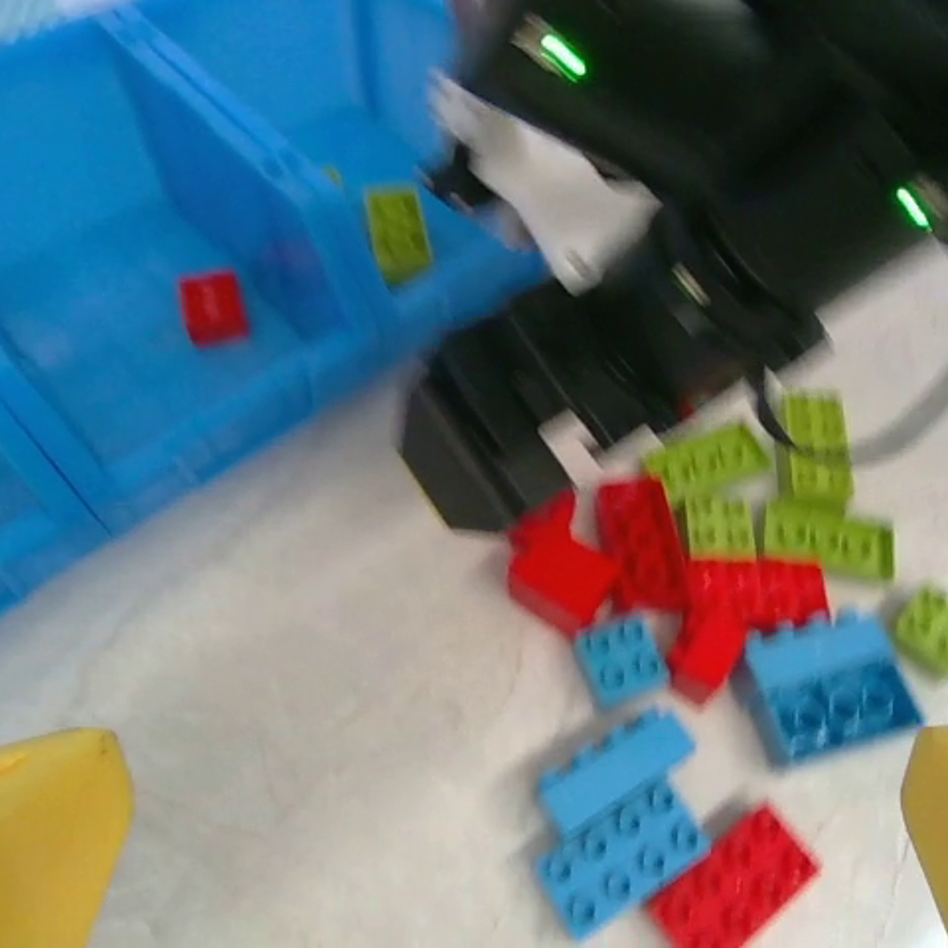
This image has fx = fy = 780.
Query: If someone slid the light blue brick at 636,751 over to the lime green lego at 852,548, would it travel up or down in the frame?
Result: Up
Query: What horizontal direction, left or right, takes the lime green lego at 852,548 to the light blue brick at 636,751 in this picture?
Result: Left
Query: Does the width of the light blue brick at 636,751 exceed 0.9 cm? Reply YES or NO.
Result: YES
